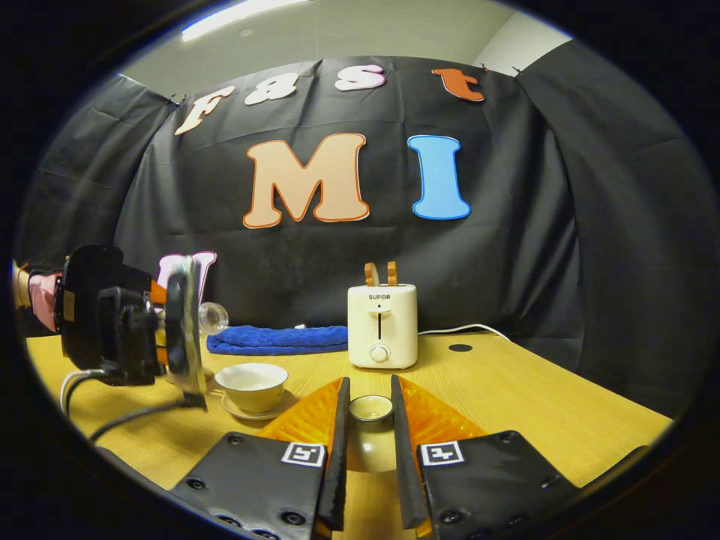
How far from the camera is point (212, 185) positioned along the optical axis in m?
0.722

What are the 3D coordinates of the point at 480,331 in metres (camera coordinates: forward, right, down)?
(0.622, 0.352, 0.203)

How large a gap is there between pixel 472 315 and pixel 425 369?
0.992ft

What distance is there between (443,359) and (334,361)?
0.227 m

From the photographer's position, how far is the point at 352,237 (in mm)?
685

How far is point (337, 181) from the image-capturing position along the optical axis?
67.5 centimetres

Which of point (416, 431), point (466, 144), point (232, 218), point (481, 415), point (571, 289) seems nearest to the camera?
point (416, 431)

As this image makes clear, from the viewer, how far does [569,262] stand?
485 millimetres

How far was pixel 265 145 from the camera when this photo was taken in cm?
68.6

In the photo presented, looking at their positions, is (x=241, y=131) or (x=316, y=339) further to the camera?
(x=241, y=131)

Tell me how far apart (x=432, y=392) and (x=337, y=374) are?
0.177 metres

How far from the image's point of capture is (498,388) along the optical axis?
27.2cm

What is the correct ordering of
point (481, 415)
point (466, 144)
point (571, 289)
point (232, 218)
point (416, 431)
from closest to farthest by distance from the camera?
1. point (416, 431)
2. point (481, 415)
3. point (571, 289)
4. point (466, 144)
5. point (232, 218)

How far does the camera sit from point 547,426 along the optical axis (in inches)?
5.58

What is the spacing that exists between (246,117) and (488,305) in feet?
3.890

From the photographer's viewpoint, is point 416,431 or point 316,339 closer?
point 416,431

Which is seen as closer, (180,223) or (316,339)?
(316,339)

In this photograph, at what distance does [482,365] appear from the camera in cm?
37.2

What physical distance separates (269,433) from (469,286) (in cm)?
64.0

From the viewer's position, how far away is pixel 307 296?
735 mm

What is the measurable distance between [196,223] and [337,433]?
3.062 feet

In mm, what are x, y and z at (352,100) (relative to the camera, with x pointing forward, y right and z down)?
(691, -39, -724)

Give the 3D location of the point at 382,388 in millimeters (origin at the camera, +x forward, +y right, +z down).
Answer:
(334, 32, 209)
